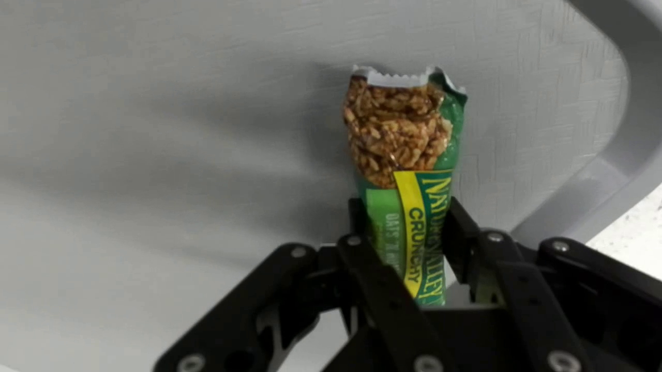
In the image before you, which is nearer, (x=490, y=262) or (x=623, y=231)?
(x=490, y=262)

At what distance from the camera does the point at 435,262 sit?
152mm

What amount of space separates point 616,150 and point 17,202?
0.29m

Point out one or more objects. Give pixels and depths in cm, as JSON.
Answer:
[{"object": "green granola bar", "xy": [401, 150], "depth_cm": 13.7}]

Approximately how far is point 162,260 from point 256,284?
132 mm

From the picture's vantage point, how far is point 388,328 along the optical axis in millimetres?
79

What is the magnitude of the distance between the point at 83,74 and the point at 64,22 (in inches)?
0.82

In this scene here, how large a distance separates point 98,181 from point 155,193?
0.095 feet

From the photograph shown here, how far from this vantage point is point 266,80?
0.532 feet

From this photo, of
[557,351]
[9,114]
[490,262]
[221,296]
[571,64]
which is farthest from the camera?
[221,296]

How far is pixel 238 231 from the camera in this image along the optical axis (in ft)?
0.66

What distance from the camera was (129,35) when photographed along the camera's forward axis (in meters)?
0.16

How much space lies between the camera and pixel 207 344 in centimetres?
8.3

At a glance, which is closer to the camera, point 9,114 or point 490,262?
point 490,262

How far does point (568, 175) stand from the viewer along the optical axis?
0.572 ft

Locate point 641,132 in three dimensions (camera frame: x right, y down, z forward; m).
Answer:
(0.126, -0.020, 0.155)

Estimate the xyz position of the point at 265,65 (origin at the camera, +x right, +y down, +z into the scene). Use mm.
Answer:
(-29, -49, 159)

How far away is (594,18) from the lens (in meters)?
0.14
